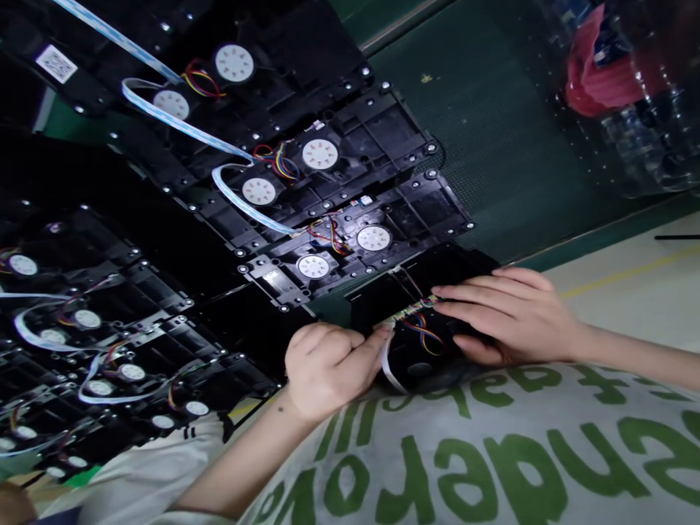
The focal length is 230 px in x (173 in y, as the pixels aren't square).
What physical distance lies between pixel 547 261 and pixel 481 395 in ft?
0.97

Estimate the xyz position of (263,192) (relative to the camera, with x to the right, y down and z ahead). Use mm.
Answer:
(-60, -66, 176)

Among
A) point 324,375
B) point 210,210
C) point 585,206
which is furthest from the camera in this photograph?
point 585,206

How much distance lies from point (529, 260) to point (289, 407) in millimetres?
363

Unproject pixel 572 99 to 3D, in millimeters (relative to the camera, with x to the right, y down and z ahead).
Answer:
(245, -239, 221)

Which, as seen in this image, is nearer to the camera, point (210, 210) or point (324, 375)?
point (324, 375)

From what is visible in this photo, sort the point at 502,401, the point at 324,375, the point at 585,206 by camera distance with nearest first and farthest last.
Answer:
the point at 502,401, the point at 324,375, the point at 585,206

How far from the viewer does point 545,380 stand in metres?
0.12

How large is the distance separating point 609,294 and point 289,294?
1.48 metres

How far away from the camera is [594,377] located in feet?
0.36

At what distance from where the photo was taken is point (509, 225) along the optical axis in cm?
30.1

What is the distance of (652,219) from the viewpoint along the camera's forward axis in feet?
0.84

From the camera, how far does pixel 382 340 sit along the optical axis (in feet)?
0.62

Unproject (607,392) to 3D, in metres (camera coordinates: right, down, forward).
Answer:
(0.128, 0.086, 0.098)

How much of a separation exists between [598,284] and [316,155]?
4.734 feet

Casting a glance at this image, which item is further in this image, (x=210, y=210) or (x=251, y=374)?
(x=251, y=374)

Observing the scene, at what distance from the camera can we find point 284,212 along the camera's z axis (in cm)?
19.5

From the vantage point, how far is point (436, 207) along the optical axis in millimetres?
180

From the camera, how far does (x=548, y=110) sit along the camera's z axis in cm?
25.0

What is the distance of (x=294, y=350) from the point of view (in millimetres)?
192

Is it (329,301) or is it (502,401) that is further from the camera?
(329,301)

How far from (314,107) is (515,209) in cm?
28.8

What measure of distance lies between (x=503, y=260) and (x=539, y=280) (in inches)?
6.94
